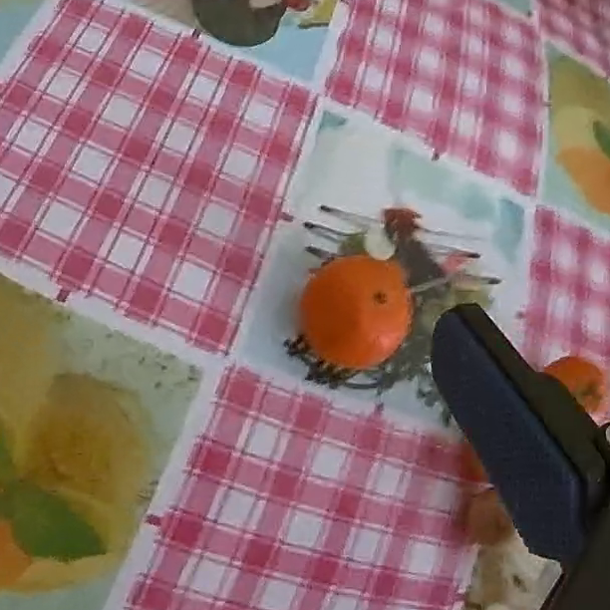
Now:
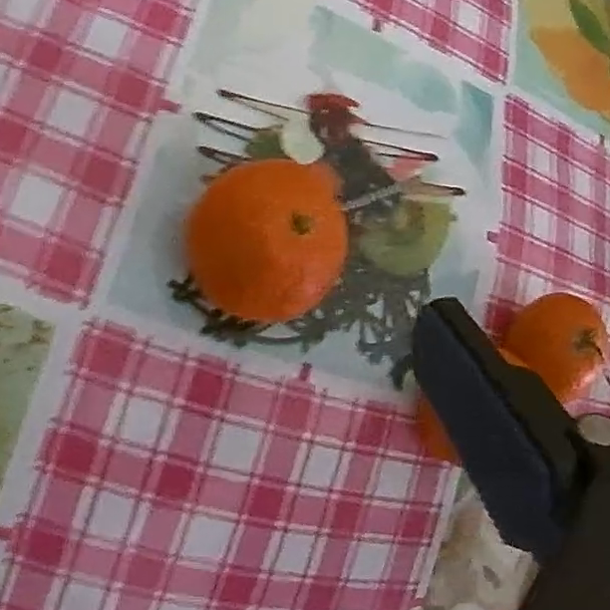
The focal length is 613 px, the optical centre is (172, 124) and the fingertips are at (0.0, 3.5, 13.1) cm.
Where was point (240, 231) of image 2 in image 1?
[338, 301]
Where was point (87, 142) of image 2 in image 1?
[228, 241]
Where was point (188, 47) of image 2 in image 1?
[299, 173]
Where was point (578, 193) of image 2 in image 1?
[594, 281]
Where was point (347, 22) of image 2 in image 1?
[413, 154]
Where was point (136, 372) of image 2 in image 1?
[260, 404]
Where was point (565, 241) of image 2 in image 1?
[581, 319]
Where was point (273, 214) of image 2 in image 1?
[361, 290]
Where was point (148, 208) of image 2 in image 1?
[270, 290]
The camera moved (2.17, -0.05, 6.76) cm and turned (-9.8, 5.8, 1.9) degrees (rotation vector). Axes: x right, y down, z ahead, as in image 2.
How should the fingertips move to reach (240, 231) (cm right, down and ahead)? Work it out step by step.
Same point in image 1: (338, 301)
Lens distortion: too large to triangulate
Estimated depth ≈ 13.6 cm
Right of the camera = (x − centre x) × depth / focal length = (240 − 172) × 13.6 / 613 = 1.5 cm
Down from the camera = (y − centre y) × depth / focal length = (231 − 124) × 13.6 / 613 = 2.4 cm
From the fingertips = (right, down, depth) − fingertips = (1.5, 2.4, 13.6) − (0.0, 3.5, 13.1) = (1.5, -1.1, 0.5) cm
Between the fingers? maybe
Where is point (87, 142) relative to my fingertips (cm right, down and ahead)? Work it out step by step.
Same point in image 1: (228, 241)
Lens distortion: small
Without the rotation = (228, 241) rotated by (9.8, -5.8, -1.9) degrees = (167, 134)
Parallax in x = 167 − 87 = 80 px
Pixels from centre = 167 − 172 = -5 px
Depth = (focal length × move right − pixels from centre × move ahead) / parallax = (613 × 2.17 − (-5) × 6.76) / 80 = (1330.21 − (-33.8)) / 80 = 1364.01 / 80 = 17.1 cm
Right of the camera = (x − centre x) × depth / focal length = (87 − 172) × 17.1 / 613 = -2.4 cm
Down from the camera = (y − centre y) × depth / focal length = (142 − 124) × 17.1 / 613 = 0.5 cm
From the fingertips = (right, down, depth) − fingertips = (-2.4, 0.5, 17.1) − (0.0, 3.5, 13.1) = (-2.4, -3.0, 4.0) cm
Between the fingers? no
